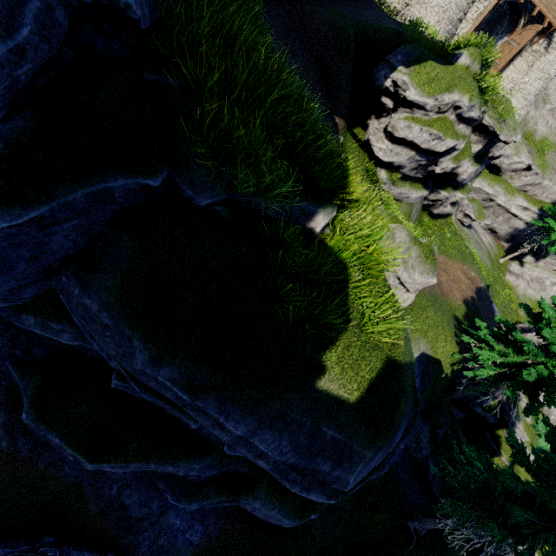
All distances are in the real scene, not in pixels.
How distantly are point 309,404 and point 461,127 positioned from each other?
16.6 m

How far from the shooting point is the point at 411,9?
20781 millimetres

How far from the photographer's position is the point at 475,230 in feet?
93.2

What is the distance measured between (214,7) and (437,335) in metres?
14.4

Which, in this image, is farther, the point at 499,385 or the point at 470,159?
the point at 470,159

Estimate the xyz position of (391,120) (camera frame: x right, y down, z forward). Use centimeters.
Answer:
(545, -758, 1337)

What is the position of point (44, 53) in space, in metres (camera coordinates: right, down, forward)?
(-2.41, -2.32, 2.88)

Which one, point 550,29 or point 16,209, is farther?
point 550,29

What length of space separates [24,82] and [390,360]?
19.5 feet

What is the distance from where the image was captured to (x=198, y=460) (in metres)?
7.60

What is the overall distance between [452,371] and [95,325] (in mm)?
16216

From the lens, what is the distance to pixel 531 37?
64.3ft

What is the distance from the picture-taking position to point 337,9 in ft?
41.2

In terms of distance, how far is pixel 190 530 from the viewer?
8758 millimetres

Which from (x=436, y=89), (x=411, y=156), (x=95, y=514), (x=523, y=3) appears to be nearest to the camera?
(x=95, y=514)

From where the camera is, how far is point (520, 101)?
2220 centimetres

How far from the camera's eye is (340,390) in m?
4.02

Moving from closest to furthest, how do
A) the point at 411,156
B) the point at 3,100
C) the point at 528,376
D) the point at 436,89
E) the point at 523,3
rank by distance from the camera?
the point at 3,100 < the point at 528,376 < the point at 436,89 < the point at 411,156 < the point at 523,3

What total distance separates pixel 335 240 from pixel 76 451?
7726 millimetres

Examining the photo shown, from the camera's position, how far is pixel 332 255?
4535mm

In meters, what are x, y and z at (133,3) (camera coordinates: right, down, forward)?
(-1.68, -3.18, 3.22)

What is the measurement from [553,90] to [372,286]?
38022mm

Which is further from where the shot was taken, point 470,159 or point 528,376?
point 470,159
